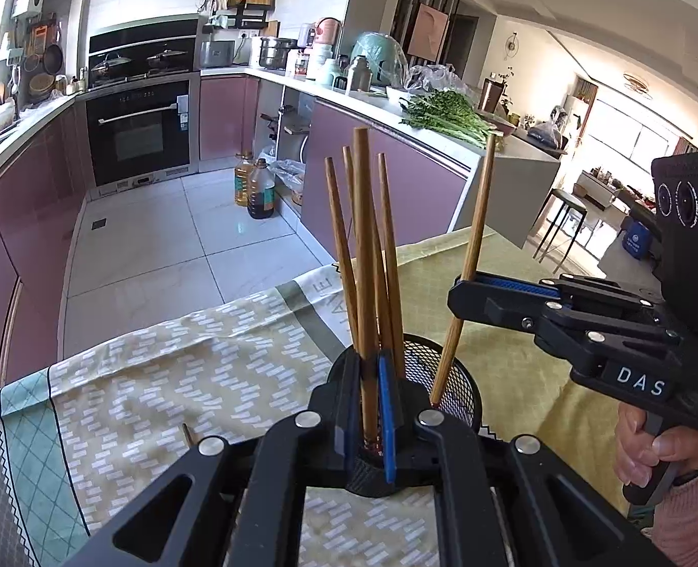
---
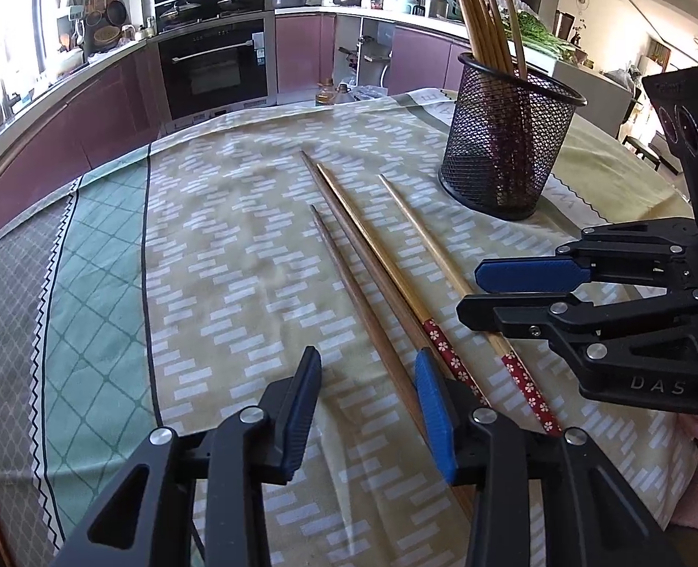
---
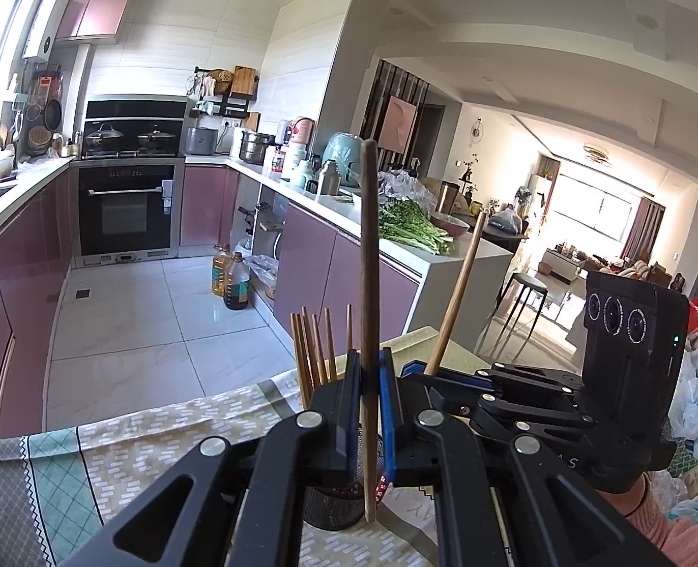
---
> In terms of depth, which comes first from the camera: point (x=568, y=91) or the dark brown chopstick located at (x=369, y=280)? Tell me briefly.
I'd say the dark brown chopstick located at (x=369, y=280).
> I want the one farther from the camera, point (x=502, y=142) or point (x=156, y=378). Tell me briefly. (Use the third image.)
Point (x=502, y=142), I'd say.
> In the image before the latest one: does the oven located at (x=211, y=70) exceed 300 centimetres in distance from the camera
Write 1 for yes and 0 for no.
0
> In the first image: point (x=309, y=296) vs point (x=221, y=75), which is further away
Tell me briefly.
Point (x=221, y=75) is further.
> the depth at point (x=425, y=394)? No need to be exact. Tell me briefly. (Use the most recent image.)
I'd estimate 9 centimetres.
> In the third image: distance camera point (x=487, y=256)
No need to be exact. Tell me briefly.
About 104 centimetres from the camera.
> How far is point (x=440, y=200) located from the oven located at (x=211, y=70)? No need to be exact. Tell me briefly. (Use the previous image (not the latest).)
Around 226 centimetres.
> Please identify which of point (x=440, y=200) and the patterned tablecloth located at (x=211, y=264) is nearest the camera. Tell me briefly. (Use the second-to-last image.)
The patterned tablecloth located at (x=211, y=264) is nearer the lens.
